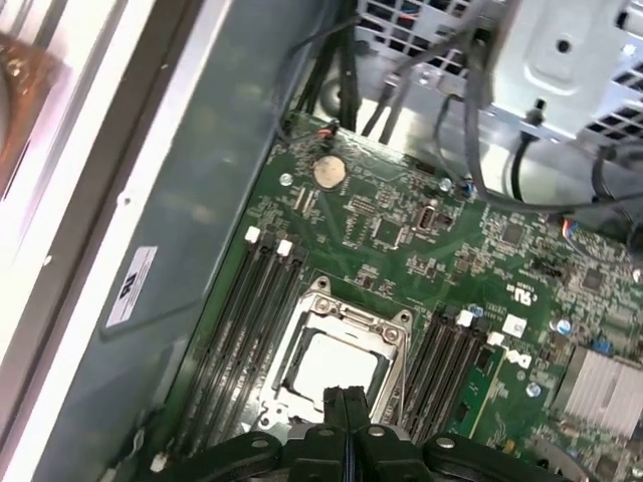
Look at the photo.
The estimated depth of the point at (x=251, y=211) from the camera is 25.3cm.
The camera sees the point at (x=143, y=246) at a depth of 13.9cm.
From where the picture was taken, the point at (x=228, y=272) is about 25.2cm away.
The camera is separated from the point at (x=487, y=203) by 25.2cm.
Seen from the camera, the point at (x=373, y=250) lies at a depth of 25.2cm.
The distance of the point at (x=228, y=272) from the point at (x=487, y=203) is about 17.0cm.
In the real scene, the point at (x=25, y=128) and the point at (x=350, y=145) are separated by 22.2cm, point to point.
